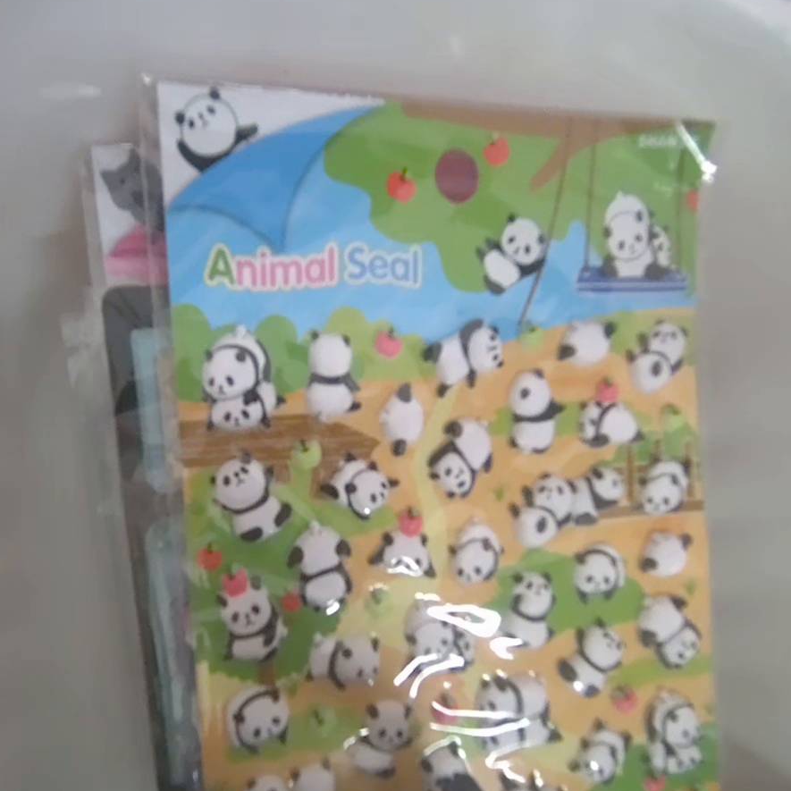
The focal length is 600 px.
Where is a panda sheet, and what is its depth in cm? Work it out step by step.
Pixel: (434, 279)
Opposite edges: (188, 542), (705, 526)
Size in the image = sqrt((705 - 188)^2 + (542 - 526)^2) = 517 px
Real size: about 8.4 cm
Distance from the camera = focal length * real size / size in the image = 600 * 8.4 / 517 = 9.7 cm
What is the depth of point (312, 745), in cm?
8.8
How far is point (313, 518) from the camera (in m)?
0.09
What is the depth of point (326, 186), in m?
0.09
